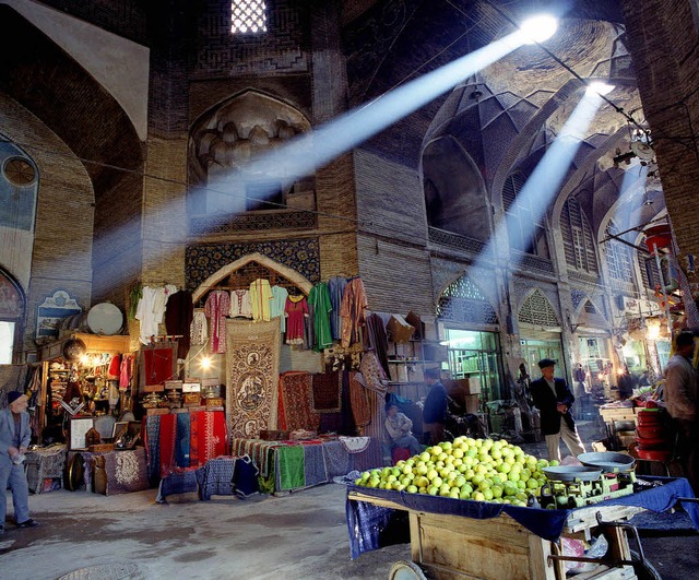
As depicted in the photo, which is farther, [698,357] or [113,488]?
[113,488]

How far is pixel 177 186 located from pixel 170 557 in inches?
322

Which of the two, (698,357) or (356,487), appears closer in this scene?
(356,487)

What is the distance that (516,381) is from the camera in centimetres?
1309

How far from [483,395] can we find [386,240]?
17.0 feet

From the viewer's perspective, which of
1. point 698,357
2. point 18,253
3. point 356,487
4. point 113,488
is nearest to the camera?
point 356,487

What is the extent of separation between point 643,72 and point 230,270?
8.27 meters

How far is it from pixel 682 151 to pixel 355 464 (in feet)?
22.8

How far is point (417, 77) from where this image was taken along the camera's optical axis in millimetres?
11641

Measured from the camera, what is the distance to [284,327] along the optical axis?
989 cm

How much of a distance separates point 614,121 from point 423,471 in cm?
1590

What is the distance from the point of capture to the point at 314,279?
10.3 m

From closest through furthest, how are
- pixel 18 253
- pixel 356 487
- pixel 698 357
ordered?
pixel 356 487 → pixel 698 357 → pixel 18 253

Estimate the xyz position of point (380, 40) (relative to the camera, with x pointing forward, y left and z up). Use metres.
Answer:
(11.05, -0.70, 5.63)

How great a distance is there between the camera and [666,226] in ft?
28.8

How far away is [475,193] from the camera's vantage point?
14.7 metres

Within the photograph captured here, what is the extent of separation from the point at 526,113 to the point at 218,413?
12.2 m

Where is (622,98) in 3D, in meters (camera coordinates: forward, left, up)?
(14.06, -7.84, 5.50)

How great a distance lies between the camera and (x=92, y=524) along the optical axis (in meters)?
5.50

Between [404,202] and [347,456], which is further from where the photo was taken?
[404,202]

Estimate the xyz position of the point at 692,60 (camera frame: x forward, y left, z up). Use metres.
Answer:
(7.22, -5.08, 3.39)

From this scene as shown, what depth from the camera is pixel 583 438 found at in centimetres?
1111

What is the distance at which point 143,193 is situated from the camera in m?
10.3
